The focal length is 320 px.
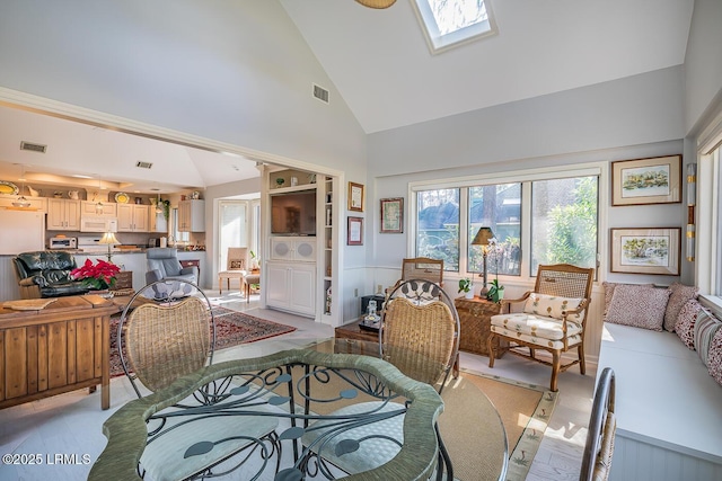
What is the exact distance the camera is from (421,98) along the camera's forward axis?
14.2 ft

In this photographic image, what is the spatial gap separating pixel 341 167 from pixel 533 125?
254cm

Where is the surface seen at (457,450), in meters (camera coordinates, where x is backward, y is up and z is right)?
(-1.93, -1.27, 0.58)

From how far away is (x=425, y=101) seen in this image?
4348 millimetres

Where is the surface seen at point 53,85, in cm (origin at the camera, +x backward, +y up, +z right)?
(-235, 114, -226)

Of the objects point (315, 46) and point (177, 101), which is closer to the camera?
point (177, 101)

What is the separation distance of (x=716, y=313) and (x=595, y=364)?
1.35 meters

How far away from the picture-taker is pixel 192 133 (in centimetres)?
308

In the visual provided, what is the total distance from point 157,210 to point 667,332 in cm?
1069

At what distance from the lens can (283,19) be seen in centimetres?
401

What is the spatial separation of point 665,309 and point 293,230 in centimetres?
470

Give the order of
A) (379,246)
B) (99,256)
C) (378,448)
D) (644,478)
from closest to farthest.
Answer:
(378,448)
(644,478)
(379,246)
(99,256)

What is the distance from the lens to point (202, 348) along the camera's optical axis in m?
1.88

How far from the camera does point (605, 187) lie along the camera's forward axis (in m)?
3.37

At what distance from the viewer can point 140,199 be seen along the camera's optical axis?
9.20 meters

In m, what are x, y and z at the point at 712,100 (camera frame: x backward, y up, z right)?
(-2.14, 0.94, 2.36)

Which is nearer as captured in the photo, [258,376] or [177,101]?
[258,376]

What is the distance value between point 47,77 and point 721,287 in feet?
17.7

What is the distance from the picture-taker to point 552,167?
12.1 feet

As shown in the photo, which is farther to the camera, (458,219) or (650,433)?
(458,219)

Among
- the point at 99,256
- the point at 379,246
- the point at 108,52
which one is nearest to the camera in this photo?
the point at 108,52

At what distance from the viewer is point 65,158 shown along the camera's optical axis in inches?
225

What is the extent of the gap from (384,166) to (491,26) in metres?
2.25
